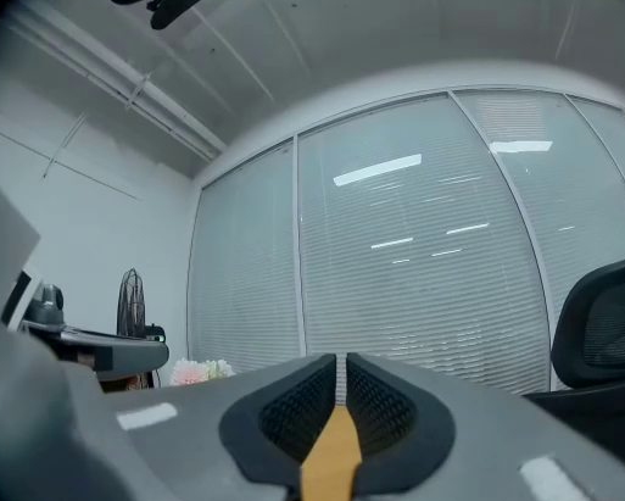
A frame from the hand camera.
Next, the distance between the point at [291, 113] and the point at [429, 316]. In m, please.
1.732 meters

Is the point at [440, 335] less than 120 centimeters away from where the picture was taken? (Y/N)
Y

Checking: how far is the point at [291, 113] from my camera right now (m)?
1.380 meters

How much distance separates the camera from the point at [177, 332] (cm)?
126.2 centimeters

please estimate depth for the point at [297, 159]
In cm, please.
118.0 centimeters

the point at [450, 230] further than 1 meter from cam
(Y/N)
N

